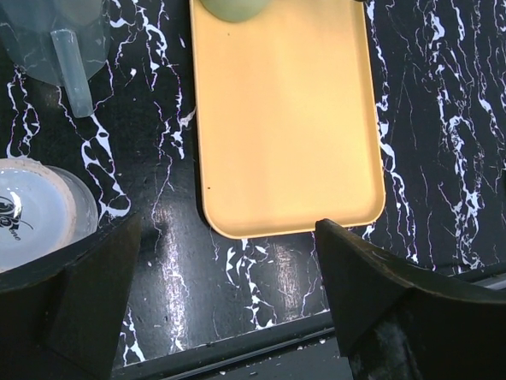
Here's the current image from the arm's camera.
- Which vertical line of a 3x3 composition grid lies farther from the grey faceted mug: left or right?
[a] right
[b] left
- [a]
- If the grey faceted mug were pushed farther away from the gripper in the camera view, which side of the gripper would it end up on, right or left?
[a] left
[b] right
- [a]
